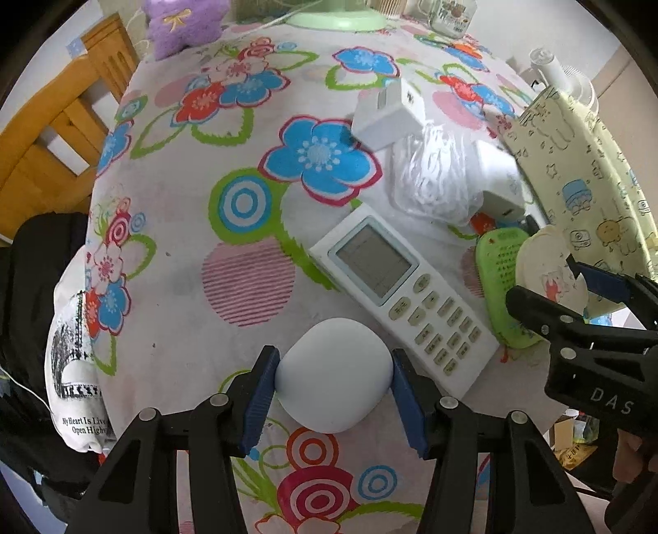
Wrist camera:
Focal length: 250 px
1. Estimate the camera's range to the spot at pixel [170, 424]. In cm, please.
approx. 6.3 centimeters
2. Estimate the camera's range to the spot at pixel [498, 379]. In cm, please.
approx. 14.2 centimeters
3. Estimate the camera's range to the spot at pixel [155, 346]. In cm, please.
approx. 13.1 centimeters
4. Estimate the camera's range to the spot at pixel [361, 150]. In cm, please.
approx. 17.0 centimeters
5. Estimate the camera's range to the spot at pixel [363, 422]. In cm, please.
approx. 13.2 centimeters
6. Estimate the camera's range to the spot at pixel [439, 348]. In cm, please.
approx. 12.5 centimeters
